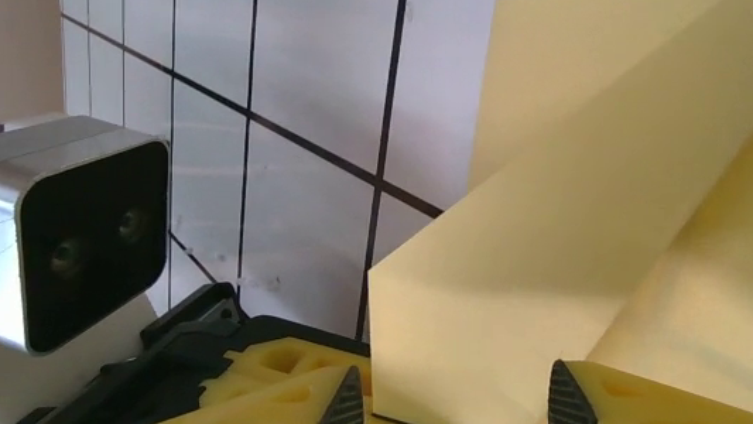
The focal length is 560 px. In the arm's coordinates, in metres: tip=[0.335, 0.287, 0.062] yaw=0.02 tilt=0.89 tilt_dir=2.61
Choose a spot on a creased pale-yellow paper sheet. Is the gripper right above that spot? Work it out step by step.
Creased pale-yellow paper sheet: at (462, 354)
Going straight down, the gripper lands at: (596, 334)
Gap right in the picture ~ -0.026 m
Gap up in the picture ~ -0.006 m
Picture right, in the arm's axes = (cos(yaw), sin(yaw)) = (cos(0.02), sin(0.02)) = (1.000, 0.020)
Picture up, in the arm's axes = (-sin(yaw), cos(yaw)) = (-0.020, 1.000)
Move = gap right * picture right + gap up * picture up = -0.026 * (1.000, 0.020) + (-0.006) * (-0.020, 1.000) = (-0.026, -0.007) m
Target = tip + move = (0.335, 0.287) + (-0.026, -0.007) = (0.309, 0.280) m
Length of the move = sqrt((-0.026)**2 + (-0.007)**2) = 0.027 m
Lined up (within 0.02 m)? 0.027 >= 0.02, so no
